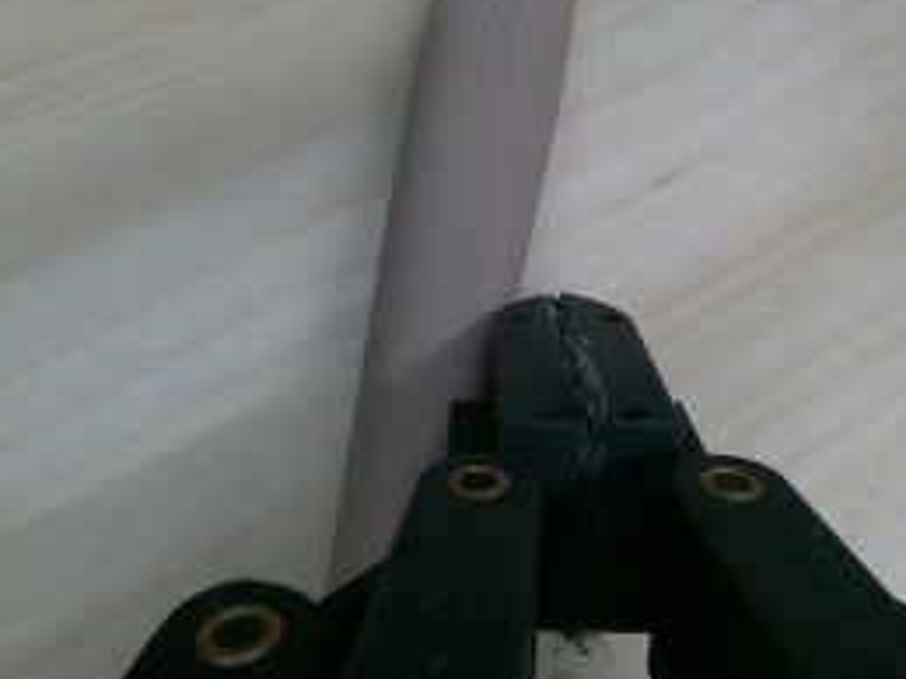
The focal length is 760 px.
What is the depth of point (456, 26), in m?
0.118
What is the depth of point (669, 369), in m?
0.117
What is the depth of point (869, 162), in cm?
13.2
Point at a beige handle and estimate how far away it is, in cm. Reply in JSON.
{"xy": [491, 57], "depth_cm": 10.9}
